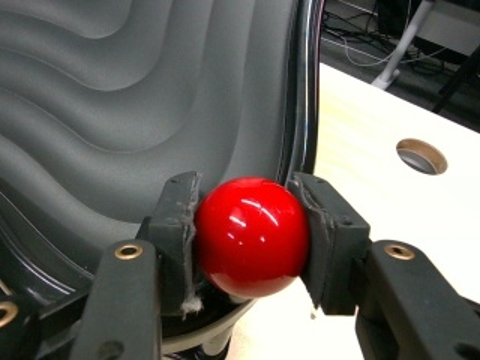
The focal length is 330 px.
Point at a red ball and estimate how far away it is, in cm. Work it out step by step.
Position in the image: (252, 228)
Opposite edges: (252, 177), (252, 297)
Size in pixels = 297 - 177 = 120 px
True size ≈ 3.3 cm
Depth = focal length · true size / size in pixels = 330 · 3.3 / 120 = 9.1 cm
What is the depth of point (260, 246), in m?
0.082
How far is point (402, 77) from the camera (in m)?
1.617
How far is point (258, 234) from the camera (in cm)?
8.2
